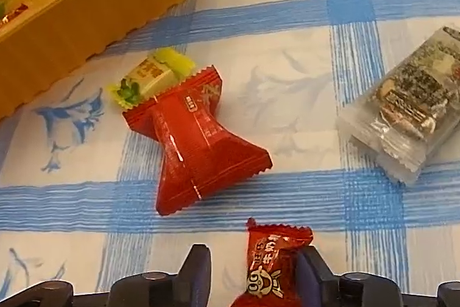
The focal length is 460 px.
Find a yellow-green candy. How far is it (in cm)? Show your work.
Location: (148, 79)
Endpoints: (113, 100), (185, 55)
Apparent size = sqrt((185 - 113)^2 + (100 - 55)^2) = 85 px
Physical size ≈ 4.7 cm
Depth = focal length * physical size / apparent size = 460 * 4.7 / 85 = 25.4 cm
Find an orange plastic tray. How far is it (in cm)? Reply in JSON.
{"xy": [8, 85], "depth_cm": 24.9}
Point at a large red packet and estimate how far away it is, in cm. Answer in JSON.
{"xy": [201, 145], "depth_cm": 18.6}
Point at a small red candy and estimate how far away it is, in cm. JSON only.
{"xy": [270, 274], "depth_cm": 15.5}
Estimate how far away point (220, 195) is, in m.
0.20
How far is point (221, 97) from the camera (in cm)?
23.7
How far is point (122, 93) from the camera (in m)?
0.25
